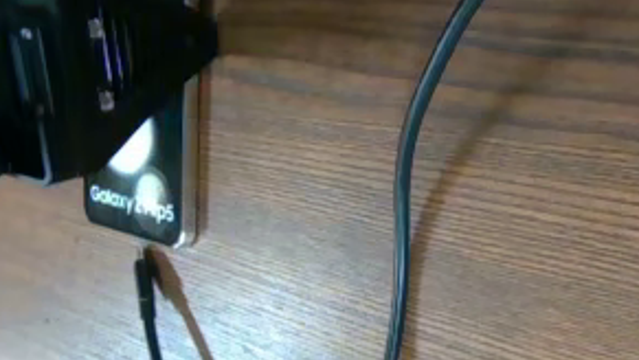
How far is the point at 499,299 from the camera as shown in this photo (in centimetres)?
19.8

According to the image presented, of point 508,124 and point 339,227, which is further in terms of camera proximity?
point 339,227

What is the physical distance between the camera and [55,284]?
1.210 ft

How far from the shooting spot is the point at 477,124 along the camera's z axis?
20.1cm

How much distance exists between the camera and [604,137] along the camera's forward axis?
176mm

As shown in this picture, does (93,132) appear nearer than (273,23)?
Yes

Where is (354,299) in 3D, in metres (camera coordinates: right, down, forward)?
(0.012, 0.040, 0.236)

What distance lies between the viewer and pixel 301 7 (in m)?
0.245

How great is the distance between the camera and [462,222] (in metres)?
0.206

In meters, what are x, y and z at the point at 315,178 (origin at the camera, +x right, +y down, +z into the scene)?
(-0.001, 0.000, 0.245)

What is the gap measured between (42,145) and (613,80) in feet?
0.521

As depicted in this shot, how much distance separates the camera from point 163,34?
0.831ft

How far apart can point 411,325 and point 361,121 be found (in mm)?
67

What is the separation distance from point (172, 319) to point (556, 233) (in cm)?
17.9

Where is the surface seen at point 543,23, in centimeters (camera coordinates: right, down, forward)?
(6.0, -4.2, 18.6)

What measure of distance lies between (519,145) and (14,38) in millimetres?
145

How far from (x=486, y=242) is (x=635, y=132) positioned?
0.052m

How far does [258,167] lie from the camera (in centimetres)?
26.4

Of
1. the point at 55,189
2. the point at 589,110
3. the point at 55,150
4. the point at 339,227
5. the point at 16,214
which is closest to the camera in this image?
the point at 589,110

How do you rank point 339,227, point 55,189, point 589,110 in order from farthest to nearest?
point 55,189
point 339,227
point 589,110

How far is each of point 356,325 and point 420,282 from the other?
1.24 inches

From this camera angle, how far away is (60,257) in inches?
14.31

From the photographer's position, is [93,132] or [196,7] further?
[196,7]
